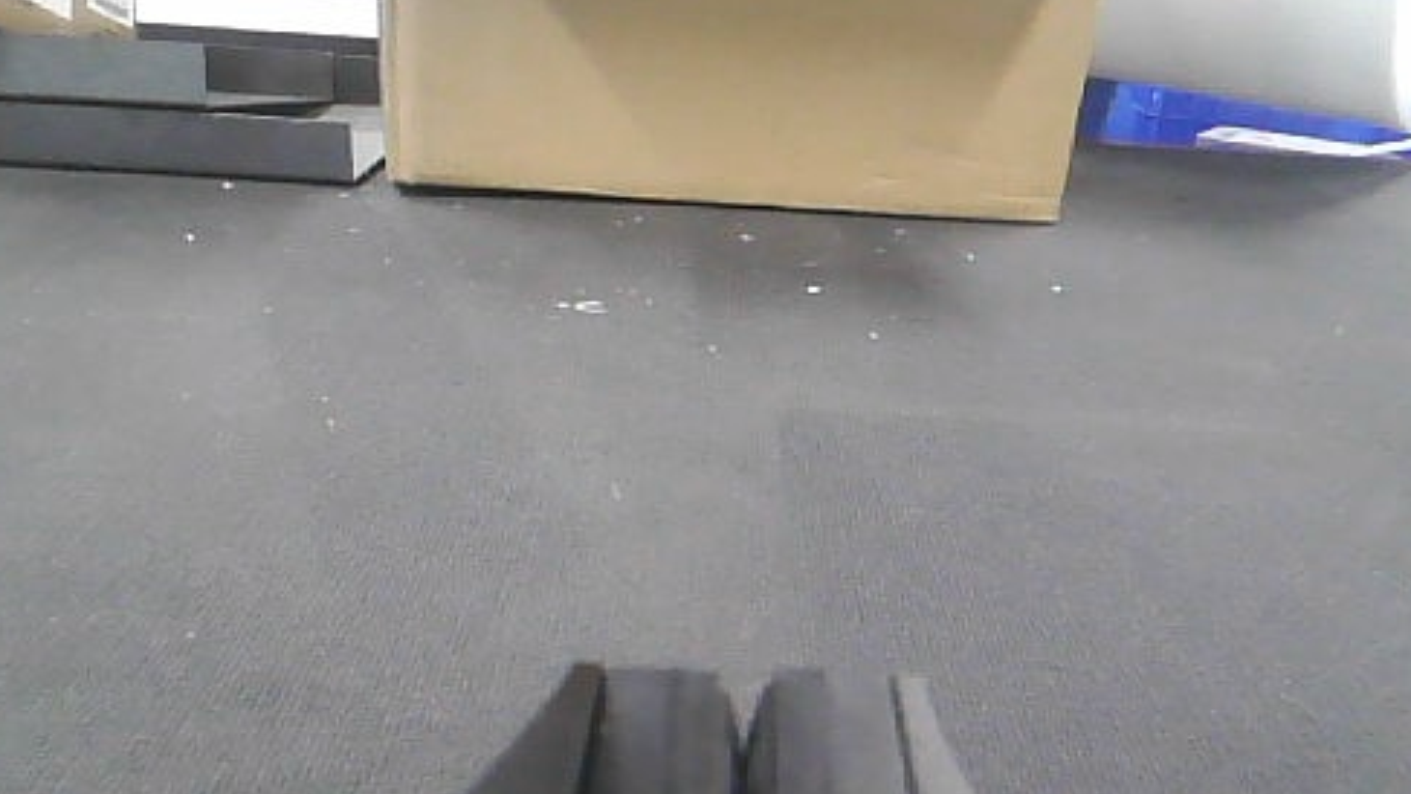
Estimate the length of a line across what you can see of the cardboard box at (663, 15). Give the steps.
Actual size ≈ 44.7 cm
Edge pixels: (386, 8), (1092, 26)
Size in the image = sqrt((1092 - 386)^2 + (26 - 8)^2) = 706 px
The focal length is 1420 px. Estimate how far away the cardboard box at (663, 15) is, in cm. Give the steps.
Depth = focal length * actual size / size in the image = 1420 * 44.7 / 706 = 89.9 cm
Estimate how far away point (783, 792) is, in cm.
9.7
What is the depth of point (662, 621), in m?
0.430
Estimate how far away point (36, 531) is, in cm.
45.4
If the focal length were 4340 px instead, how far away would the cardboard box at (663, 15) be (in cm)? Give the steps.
Depth = focal length * actual size / size in the image = 4340 * 44.7 / 706 = 274.8 cm
